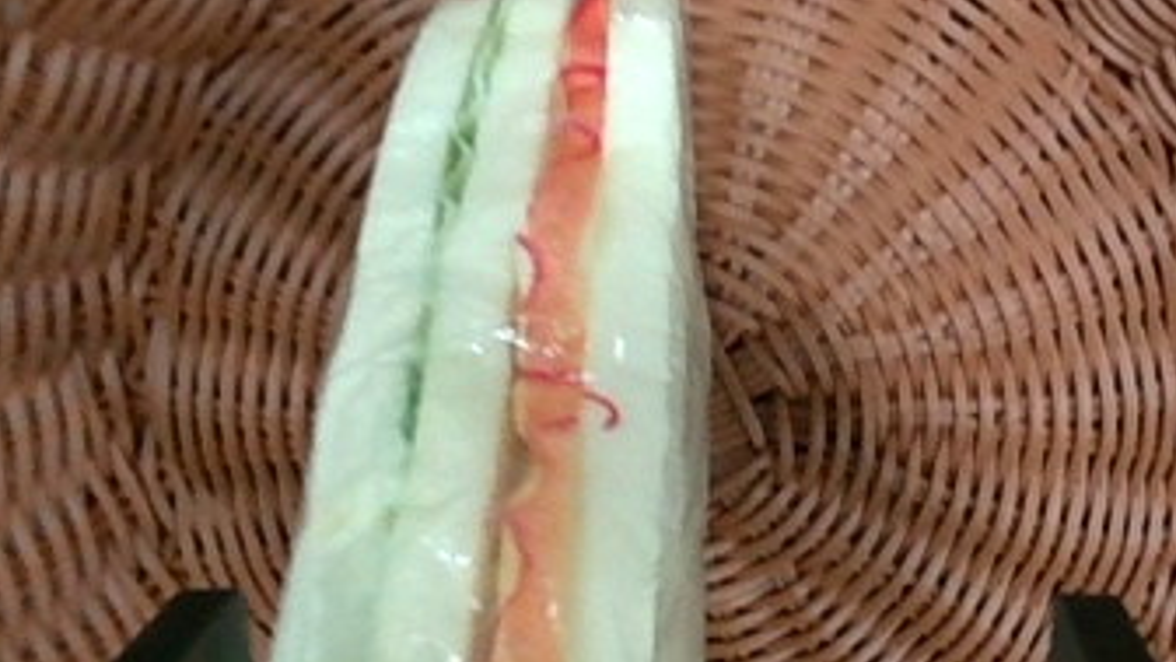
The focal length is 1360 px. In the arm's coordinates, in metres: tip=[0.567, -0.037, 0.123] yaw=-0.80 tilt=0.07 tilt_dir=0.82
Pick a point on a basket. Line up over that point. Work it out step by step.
Basket: pixel (1142, 232)
Spot straight below the gripper: (674, 541)
Error right in the picture ≈ 0.088 m
Error up in the picture ≈ 0.030 m
Picture right, in the arm's axes = (cos(yaw), sin(yaw)) = (cos(-0.80), sin(-0.80)) = (0.697, -0.717)
Picture up, in the arm's axes = (-sin(yaw), cos(yaw)) = (0.717, 0.697)
Move = error right × picture right + error up × picture up = 0.088 × (0.697, -0.717) + 0.030 × (0.717, 0.697) = (0.083, -0.042) m
New position = tip + move = (0.567, -0.037) + (0.083, -0.042) = (0.650, -0.079) m
Length of the move = √(0.083² + (-0.042)²) = 0.093 m
Lined up before moving (within 0.02 m)? 0.093 ≥ 0.02, so no
